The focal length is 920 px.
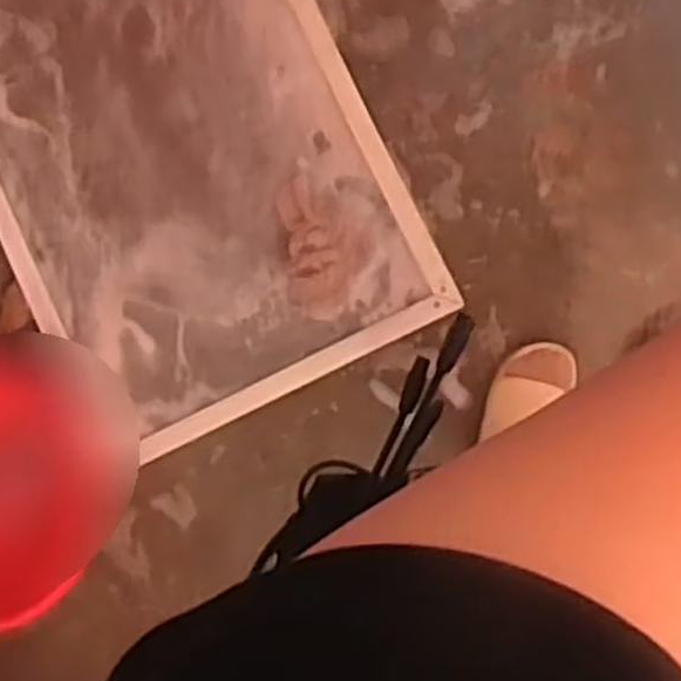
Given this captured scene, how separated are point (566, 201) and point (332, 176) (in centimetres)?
33.3

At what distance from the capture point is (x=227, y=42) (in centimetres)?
128.6

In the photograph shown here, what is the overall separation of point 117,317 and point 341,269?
0.331 metres

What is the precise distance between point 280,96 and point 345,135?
0.359ft

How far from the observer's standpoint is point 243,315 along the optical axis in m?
1.330

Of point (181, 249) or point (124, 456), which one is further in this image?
point (124, 456)

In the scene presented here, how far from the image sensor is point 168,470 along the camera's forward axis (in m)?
1.381

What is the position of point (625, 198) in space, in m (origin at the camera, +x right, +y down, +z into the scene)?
(0.400, -0.200, 1.279)

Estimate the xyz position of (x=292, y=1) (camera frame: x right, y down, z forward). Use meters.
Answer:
(-0.069, -0.483, 1.270)

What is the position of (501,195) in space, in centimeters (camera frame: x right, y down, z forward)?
(22.6, -20.6, 128.4)

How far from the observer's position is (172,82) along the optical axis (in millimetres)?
1294

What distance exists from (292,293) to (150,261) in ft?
0.697

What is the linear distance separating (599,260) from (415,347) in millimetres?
287

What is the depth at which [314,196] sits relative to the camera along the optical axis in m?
1.297

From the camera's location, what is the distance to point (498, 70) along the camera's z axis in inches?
49.69

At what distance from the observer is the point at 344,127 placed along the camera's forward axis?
4.193ft

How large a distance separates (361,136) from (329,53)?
12.9 centimetres

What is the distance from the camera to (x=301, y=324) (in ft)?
4.340

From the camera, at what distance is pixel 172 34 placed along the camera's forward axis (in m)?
1.289

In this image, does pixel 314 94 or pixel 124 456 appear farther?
pixel 124 456

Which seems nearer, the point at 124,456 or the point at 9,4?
the point at 9,4
